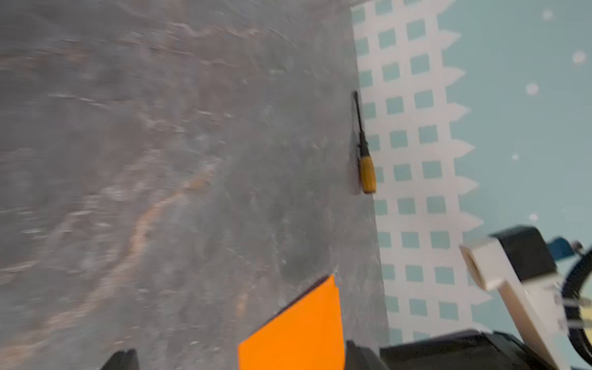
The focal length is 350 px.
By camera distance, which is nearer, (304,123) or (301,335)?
(301,335)

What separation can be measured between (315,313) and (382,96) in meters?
0.45

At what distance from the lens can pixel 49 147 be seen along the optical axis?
0.15 metres

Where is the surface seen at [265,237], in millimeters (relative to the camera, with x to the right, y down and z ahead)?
(-29, 44, 317)

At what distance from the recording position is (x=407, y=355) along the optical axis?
288 mm

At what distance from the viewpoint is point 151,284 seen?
0.20 m

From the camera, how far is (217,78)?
10.68 inches

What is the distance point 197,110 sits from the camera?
0.24m

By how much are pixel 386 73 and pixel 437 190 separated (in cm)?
22.6

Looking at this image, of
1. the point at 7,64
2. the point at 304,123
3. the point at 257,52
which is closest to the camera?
the point at 7,64

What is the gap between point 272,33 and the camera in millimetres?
365

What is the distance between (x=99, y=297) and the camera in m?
0.17

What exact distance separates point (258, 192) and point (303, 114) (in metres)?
0.14

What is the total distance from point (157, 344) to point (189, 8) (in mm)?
217

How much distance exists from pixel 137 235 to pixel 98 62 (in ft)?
0.31

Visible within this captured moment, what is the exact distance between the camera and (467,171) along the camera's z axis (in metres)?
0.66

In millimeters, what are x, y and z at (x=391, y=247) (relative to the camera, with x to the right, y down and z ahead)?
(179, 113, 729)

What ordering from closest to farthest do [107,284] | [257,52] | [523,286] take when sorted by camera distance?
[107,284]
[523,286]
[257,52]

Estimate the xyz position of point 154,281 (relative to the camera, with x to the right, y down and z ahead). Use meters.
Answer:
(-0.084, 0.054, 0.198)

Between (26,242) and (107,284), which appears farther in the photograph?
(107,284)

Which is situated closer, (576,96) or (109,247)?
(109,247)

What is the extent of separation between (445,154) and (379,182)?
0.12 meters

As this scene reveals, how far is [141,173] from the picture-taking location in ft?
0.64
